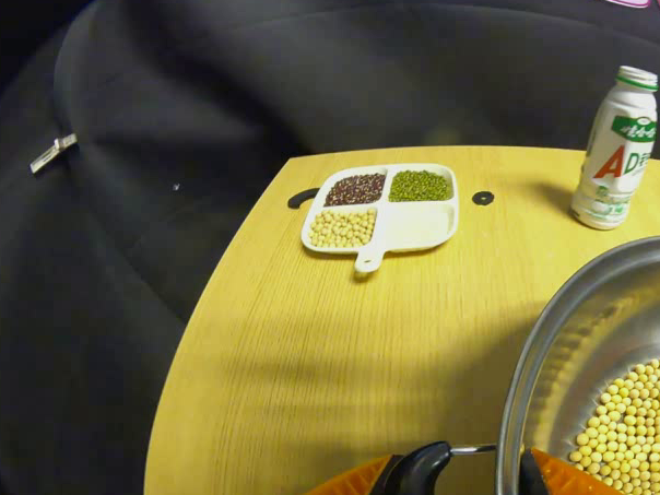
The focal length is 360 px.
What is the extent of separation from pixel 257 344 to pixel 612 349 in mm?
264

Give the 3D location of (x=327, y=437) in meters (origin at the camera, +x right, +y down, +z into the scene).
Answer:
(-0.011, 0.139, 0.203)

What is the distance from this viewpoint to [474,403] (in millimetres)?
191

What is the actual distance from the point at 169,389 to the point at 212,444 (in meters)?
0.076

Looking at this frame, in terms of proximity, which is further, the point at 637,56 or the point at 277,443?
the point at 637,56

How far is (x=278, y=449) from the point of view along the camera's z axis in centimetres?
20.4

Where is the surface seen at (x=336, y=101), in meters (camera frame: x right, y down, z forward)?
(-0.009, -0.257, 0.509)

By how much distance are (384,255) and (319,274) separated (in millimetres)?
65

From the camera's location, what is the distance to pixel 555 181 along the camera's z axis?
14.75 inches

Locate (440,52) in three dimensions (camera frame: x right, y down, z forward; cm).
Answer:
(13.1, -34.2, 44.1)

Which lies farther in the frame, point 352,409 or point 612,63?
point 612,63

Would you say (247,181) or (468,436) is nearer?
(468,436)

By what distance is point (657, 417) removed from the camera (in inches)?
4.32

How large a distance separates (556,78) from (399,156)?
306 millimetres

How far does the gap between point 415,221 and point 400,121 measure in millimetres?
272

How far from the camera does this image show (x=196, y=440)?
0.730 ft

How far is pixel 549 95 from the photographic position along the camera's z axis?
1.472 ft

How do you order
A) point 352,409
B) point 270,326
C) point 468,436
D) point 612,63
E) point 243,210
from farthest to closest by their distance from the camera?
point 243,210 > point 612,63 > point 270,326 > point 352,409 > point 468,436

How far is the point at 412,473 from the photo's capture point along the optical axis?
0.306 feet

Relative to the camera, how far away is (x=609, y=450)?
0.363ft

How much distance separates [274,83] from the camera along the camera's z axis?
1.607ft

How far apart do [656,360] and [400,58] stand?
52.8cm

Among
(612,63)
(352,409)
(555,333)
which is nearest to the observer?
(555,333)
